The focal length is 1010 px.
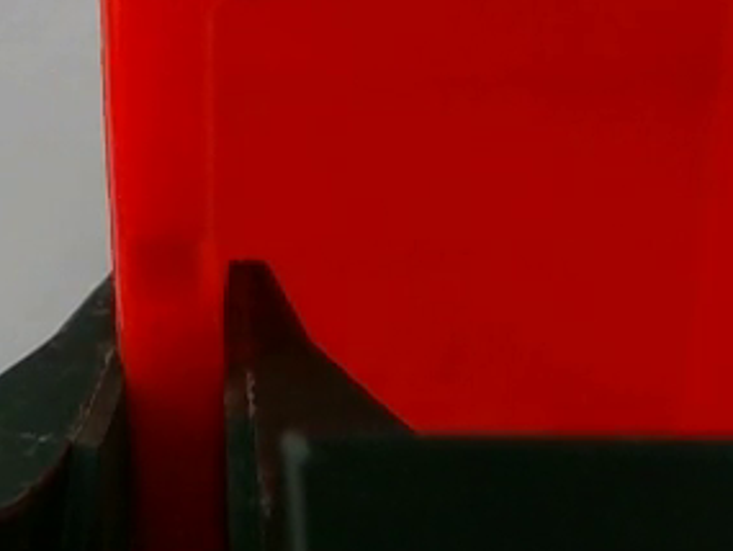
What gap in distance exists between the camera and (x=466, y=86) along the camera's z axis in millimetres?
188

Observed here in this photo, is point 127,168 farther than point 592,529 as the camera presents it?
Yes

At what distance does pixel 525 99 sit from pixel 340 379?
0.107 meters

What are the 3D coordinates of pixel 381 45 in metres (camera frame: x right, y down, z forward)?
(0.003, -0.042, 0.180)

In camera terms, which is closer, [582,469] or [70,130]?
[582,469]

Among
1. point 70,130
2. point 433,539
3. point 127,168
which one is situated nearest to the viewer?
point 433,539

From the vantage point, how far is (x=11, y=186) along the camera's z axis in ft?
1.696

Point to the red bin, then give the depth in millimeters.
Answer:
(559, 184), 198 millimeters

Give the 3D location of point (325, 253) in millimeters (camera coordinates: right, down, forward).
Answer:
(-8, -4, 192)

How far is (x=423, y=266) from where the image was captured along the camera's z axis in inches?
7.85

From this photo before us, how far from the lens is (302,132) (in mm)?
182

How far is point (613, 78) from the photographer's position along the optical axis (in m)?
0.189

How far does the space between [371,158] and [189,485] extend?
3.85 inches

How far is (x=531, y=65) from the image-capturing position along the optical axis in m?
0.188

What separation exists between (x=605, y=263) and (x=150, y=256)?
0.128m

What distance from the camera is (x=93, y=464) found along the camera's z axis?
8.5 centimetres

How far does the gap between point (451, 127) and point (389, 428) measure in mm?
113

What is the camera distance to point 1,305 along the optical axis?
55.1 centimetres
